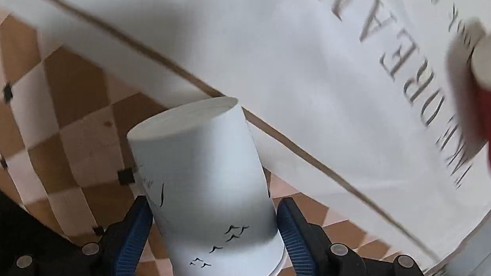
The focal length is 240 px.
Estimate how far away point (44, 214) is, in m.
0.20
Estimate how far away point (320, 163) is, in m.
0.15
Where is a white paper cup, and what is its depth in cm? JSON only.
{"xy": [204, 198], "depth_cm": 8.8}
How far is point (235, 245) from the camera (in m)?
0.09
